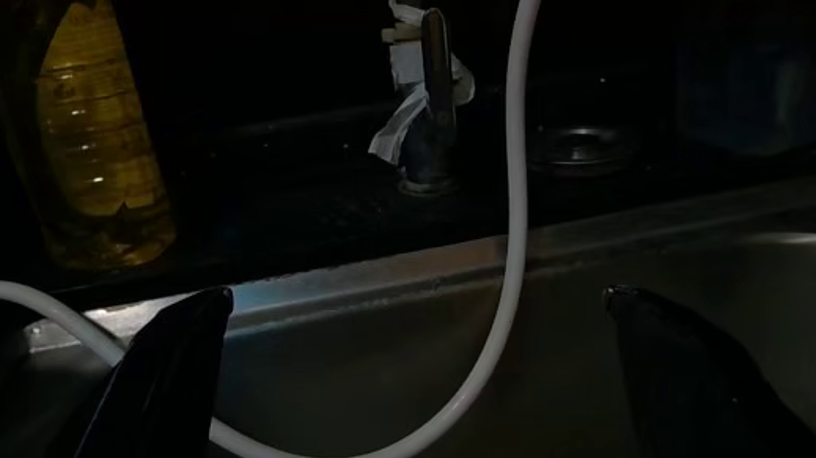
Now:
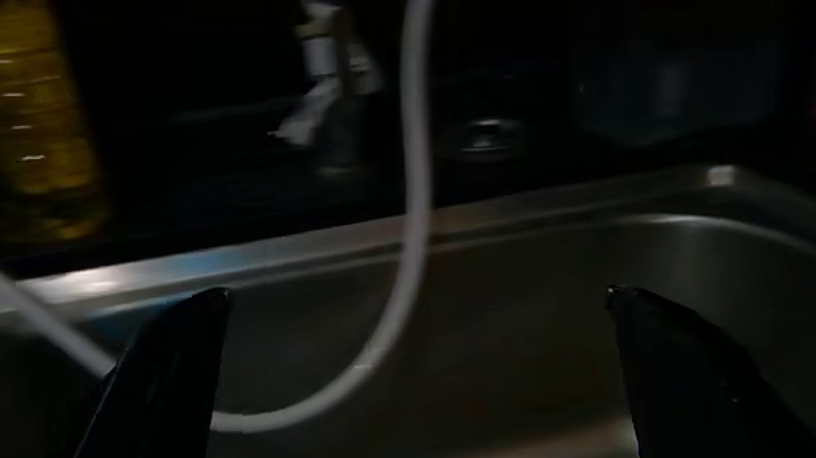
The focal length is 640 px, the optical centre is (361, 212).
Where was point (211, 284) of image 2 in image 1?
[290, 313]
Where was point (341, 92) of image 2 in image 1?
[428, 102]
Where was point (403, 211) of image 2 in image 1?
[504, 231]
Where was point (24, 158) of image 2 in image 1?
[89, 179]
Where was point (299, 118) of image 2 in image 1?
[387, 132]
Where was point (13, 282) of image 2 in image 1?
[78, 313]
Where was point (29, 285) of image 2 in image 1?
[95, 316]
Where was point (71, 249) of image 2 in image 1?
[136, 276]
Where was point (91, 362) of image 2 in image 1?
hidden
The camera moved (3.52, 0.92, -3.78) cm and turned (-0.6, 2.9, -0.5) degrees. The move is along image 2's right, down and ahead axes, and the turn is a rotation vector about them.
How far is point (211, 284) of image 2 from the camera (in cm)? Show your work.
Match in image 1: (290, 313)
Lens distortion: small
With the camera's turn undone = (290, 313) rotated by (0.6, -2.9, 0.5) degrees = (256, 306)
Disparity in x = 256 - 211 = 45 px
Pixels from centre = 256 - 361 = -105 px
Depth = (focal length * move right - pixels from centre * move ahead) / disparity = (640 * 3.52 - (-105) * (-3.78)) / 45 = (2252.8 - 396.9) / 45 = 1855.9 / 45 = 41.2 cm
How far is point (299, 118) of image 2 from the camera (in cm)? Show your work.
Match in image 1: (387, 132)
Lens distortion: small
With the camera's turn undone = (387, 132) rotated by (0.6, -2.9, 0.5) degrees = (355, 125)
Disparity in x = 355 - 299 = 56 px
Pixels from centre = 355 - 361 = -6 px
Depth = (focal length * move right - pixels from centre * move ahead) / disparity = (640 * 3.52 - (-6) * (-3.78)) / 56 = (2252.8 - 22.68) / 56 = 2230.12 / 56 = 39.8 cm
